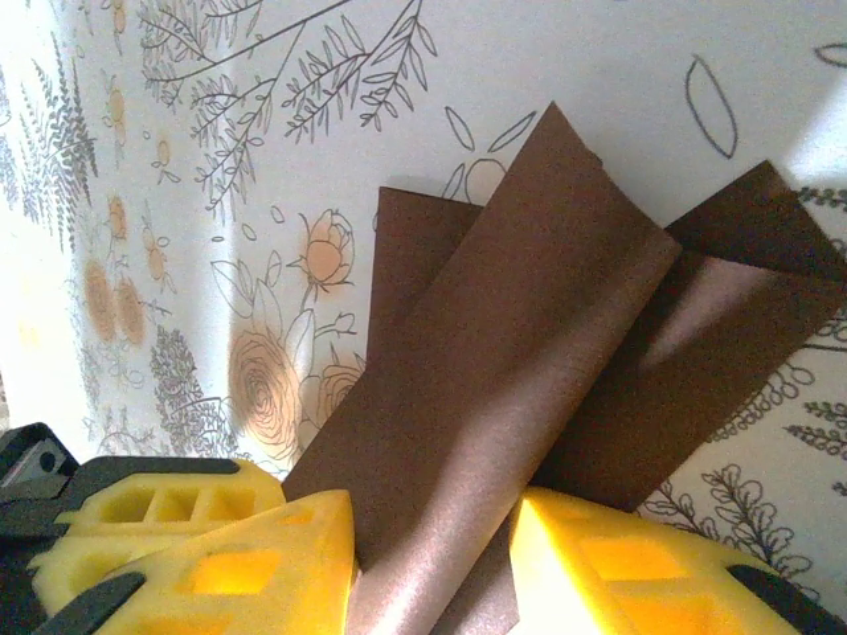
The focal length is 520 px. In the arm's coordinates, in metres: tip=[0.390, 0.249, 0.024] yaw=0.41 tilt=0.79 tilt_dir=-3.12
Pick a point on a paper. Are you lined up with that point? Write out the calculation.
Paper: pixel (530, 357)
Where the gripper would land, going straight down: (433, 513)
Gap right in the image ≈ 0.018 m
Gap up in the image ≈ 0.031 m
Image right, in the arm's axes = (cos(yaw), sin(yaw)) = (cos(0.41), sin(0.41)) = (0.917, 0.399)
Image up, in the arm's axes = (-sin(yaw), cos(yaw)) = (-0.399, 0.917)
Move = gap right · image right + gap up · image up = 0.018 · (0.917, 0.399) + 0.031 · (-0.399, 0.917) = (0.004, 0.036) m
Goal = tip + move = (0.390, 0.249) + (0.004, 0.036) = (0.394, 0.285) m
Length of the move = √(0.004² + 0.036²) = 0.036 m
Lined up (within 0.02 m)? 0.036 ≥ 0.02, so no
